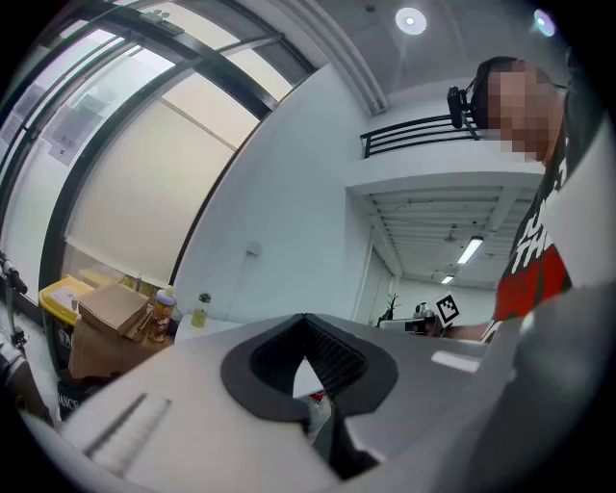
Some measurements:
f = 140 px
Tell me if the black railing at pixel (414,136) is beyond 0.7 m from the camera. Return a boolean.

true

Tell me by how much the spot at (362,269) is farther from the camera than the spot at (309,189).

about 1.05 m

how much further back is the spot at (410,279) compared to the spot at (370,275)

about 1.93 m

The spot at (425,224) is how far from the camera?

about 2.18 m

What depth does the camera see the spot at (286,162) at?

about 1.05 m

What's the distance from my viewpoint to the spot at (367,227)?

about 2.37 m

I want to know how far the black railing at pixel (414,136) is from the spot at (309,189).

about 1.85 m

Calculate the distance from the spot at (410,279) to the spot at (370,275).

about 3.47 m

